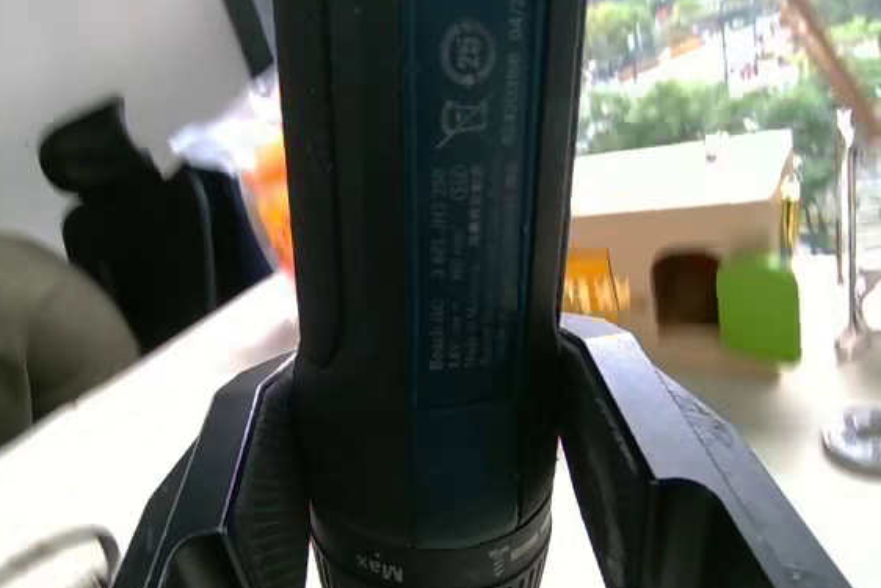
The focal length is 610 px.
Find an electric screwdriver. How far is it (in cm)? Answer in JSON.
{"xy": [427, 130], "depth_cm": 6.1}
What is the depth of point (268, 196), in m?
0.517
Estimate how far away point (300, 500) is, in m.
0.083
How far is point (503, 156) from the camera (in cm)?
6.3
